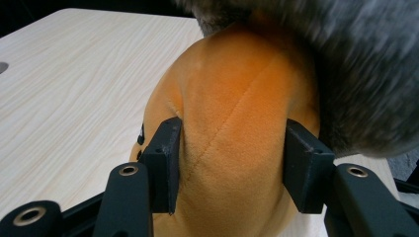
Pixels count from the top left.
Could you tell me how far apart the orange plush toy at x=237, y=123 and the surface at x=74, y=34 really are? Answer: 44 centimetres
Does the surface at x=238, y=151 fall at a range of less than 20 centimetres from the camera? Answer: Yes
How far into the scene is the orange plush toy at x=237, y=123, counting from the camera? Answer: 8 centimetres
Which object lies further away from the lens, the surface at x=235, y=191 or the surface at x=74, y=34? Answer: The surface at x=74, y=34
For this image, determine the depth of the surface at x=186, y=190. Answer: 8 centimetres
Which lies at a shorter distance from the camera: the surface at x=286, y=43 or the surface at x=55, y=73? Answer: The surface at x=286, y=43
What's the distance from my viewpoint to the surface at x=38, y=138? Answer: 22 centimetres
